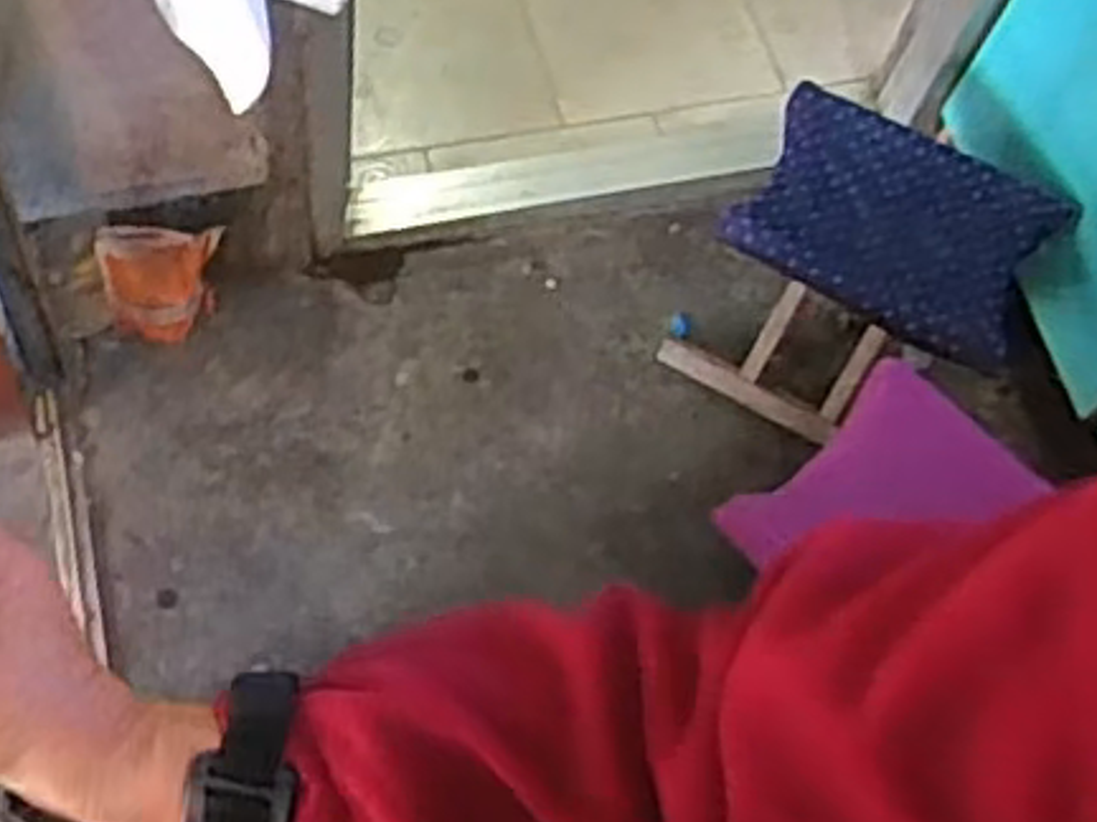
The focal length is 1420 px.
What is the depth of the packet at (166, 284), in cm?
151.7
